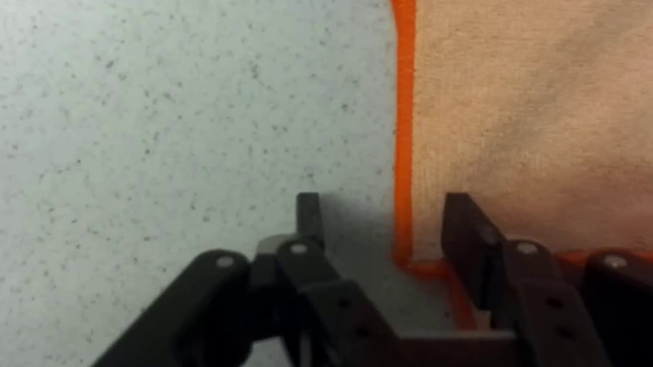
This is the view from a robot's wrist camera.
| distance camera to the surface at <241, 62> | 166 millimetres |
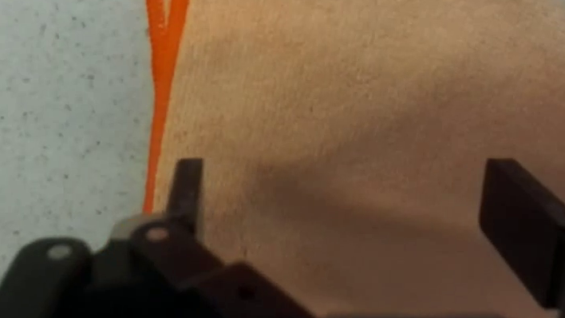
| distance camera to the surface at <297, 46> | 193 millimetres |
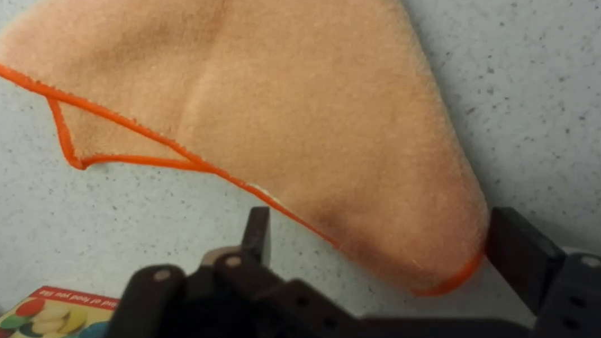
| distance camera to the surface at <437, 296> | 184 millimetres |
